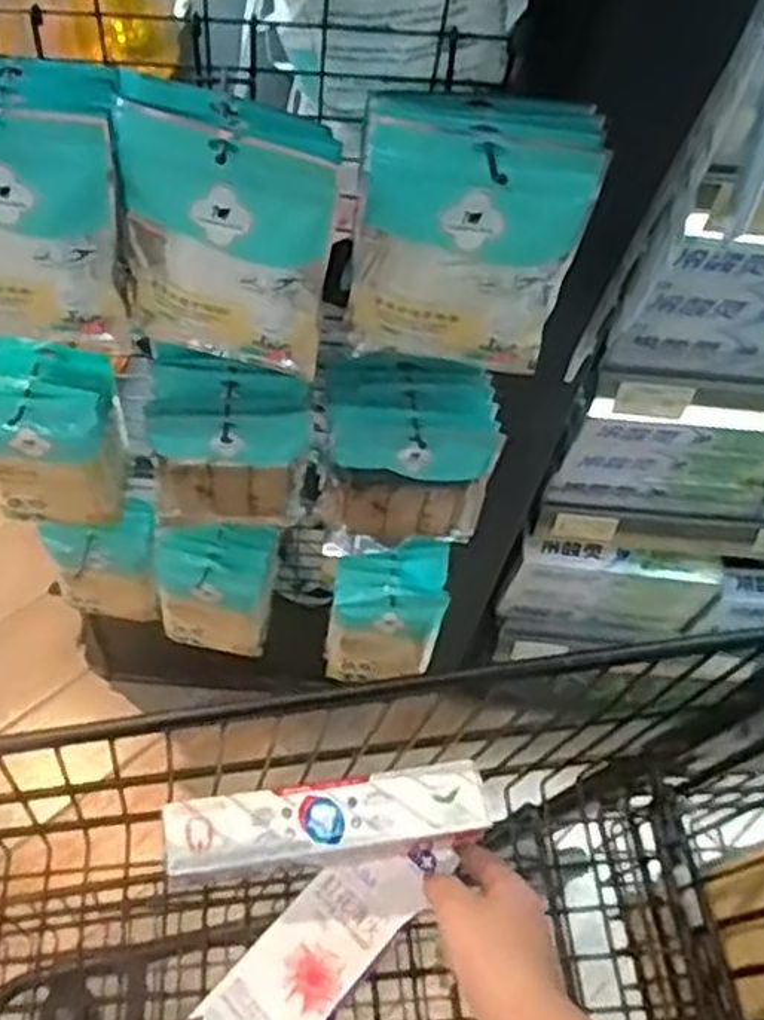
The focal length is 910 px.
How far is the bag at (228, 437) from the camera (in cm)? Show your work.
Edge pixels: (228, 360), (228, 523)
True size ≈ 13.4 cm
Size in pixels = 523 − 360 = 163 px
Distance = focal length × true size / size in pixels = 910 × 13.4 / 163 = 74.8 cm
